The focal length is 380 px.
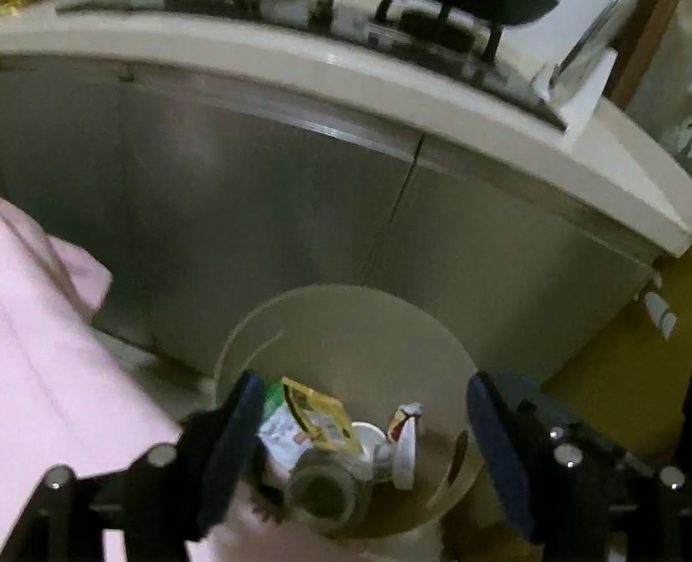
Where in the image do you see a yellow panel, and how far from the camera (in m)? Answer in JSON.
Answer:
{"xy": [670, 343], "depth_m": 0.373}

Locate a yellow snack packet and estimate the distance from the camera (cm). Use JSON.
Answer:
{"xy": [317, 415], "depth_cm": 37.5}

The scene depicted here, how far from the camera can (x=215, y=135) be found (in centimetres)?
40.9

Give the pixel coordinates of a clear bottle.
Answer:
(324, 493)

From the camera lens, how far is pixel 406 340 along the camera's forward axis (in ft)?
1.15

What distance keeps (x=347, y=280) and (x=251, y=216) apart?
0.15 meters

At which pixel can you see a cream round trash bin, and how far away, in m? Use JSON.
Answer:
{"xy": [339, 324], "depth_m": 0.357}

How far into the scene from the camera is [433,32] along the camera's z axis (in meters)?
0.48

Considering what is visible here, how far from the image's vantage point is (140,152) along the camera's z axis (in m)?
0.44

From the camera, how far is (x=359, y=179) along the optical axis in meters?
0.42

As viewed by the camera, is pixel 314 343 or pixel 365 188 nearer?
pixel 314 343

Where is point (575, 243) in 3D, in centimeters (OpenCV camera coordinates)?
(28.2, -4.8, 41.3)

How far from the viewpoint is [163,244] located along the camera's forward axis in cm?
54.1

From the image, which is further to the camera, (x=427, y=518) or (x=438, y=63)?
(x=438, y=63)

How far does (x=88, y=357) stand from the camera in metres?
0.20

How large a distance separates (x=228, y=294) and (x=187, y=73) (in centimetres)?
34.2

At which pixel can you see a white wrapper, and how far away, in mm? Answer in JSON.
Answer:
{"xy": [405, 436], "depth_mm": 342}

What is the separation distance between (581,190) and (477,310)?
0.737 ft

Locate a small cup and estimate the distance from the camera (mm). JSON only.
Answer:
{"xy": [371, 438], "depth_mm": 414}

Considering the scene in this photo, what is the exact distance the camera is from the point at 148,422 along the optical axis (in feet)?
0.60

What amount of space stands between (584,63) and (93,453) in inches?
29.68

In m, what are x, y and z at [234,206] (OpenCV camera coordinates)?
(-0.142, -0.095, 0.471)

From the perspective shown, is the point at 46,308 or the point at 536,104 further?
the point at 536,104
